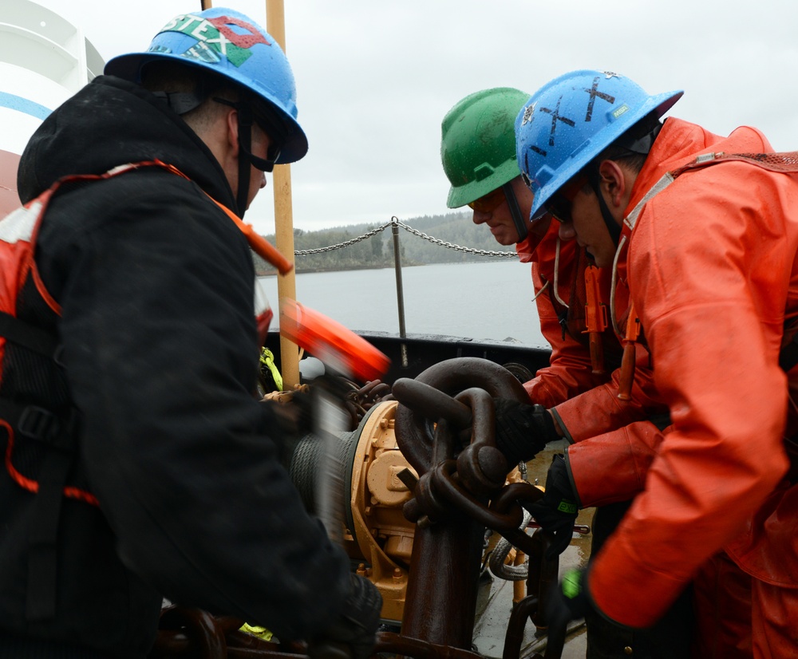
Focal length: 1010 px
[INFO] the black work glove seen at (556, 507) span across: 10cm.
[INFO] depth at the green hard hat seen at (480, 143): 239cm.
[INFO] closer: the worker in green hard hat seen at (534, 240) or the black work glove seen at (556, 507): The black work glove.
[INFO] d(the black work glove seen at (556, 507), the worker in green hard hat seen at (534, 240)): 69cm.
